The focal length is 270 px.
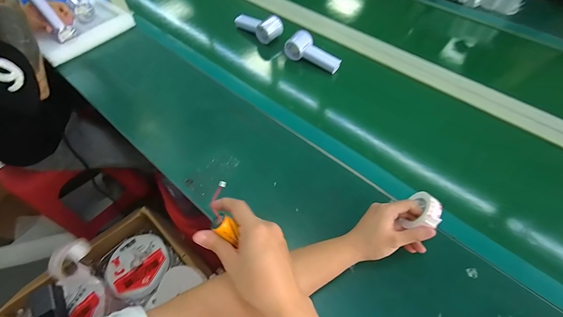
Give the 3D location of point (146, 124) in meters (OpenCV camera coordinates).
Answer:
(-0.347, -0.087, 0.698)

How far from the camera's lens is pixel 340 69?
0.902 metres

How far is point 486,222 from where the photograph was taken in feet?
1.561

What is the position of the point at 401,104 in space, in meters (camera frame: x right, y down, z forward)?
(0.373, -0.166, 0.842)

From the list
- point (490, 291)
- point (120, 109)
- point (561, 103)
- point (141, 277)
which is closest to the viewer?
point (490, 291)

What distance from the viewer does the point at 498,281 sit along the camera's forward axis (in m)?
0.413

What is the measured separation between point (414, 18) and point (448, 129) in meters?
0.549

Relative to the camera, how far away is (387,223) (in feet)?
1.322

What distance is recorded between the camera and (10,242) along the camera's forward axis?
1.214 metres

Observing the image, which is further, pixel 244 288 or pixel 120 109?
pixel 120 109

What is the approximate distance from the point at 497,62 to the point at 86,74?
1.622 m

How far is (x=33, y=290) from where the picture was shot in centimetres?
74.0

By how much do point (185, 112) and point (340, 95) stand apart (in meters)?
0.505

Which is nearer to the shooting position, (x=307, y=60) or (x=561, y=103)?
(x=307, y=60)

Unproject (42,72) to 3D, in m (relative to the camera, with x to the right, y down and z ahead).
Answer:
(-0.546, -0.196, 0.619)

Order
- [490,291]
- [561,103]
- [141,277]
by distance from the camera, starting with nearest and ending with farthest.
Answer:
[490,291], [141,277], [561,103]

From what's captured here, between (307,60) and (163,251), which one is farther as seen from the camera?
(163,251)

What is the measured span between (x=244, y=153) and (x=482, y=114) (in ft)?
2.067

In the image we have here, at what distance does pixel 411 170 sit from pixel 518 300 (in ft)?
0.831

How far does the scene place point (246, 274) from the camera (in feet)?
0.918

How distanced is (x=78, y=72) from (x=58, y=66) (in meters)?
0.066

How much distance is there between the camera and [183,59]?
745 mm

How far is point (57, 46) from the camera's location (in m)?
0.753
